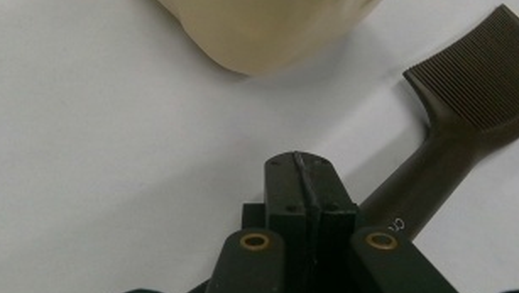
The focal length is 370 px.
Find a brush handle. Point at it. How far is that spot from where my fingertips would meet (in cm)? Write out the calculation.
Where the fingertips would meet: pixel (289, 186), depth ≈ 11.2 cm
Brush handle: pixel (399, 207), depth ≈ 10.9 cm
Ahead = object depth - fingertip depth = 10.9 - 11.2 = -0.3 cm
Right of the fingertips ≈ 3.2 cm
Down from the fingertips ≈ 0.6 cm
Distance = √(ahead² + right² + down²) = √((-0.3)² + 3.2² + 0.6²) = 3.3 cm
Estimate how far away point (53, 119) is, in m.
0.105
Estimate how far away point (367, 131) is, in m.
0.140
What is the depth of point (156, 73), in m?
0.120
